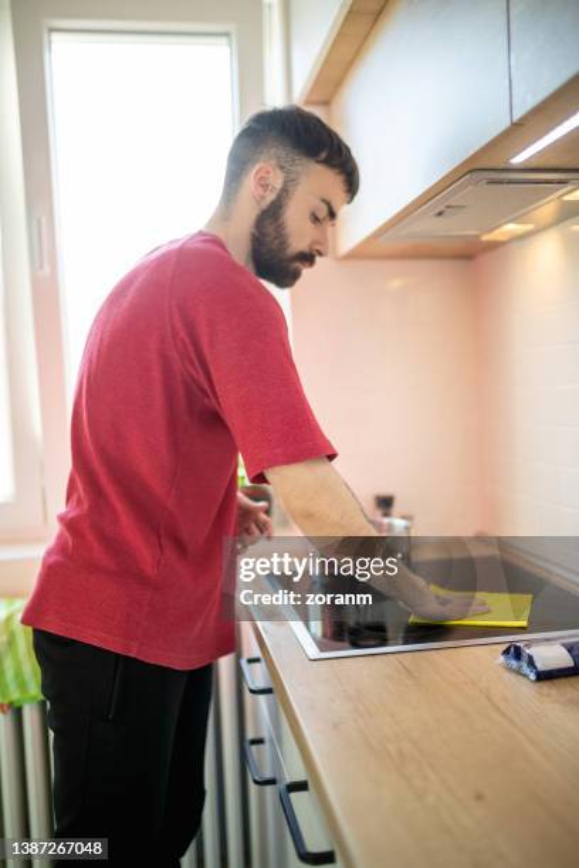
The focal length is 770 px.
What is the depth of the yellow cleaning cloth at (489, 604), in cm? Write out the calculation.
Opposite edges: (410, 616), (528, 622)
Actual size ≈ 17.8 cm
Size in pixels = √((528 - 410)² + (622 - 616)²) = 118 px
Depth = focal length · actual size / size in pixels = 770 · 17.8 / 118 = 116.2 cm
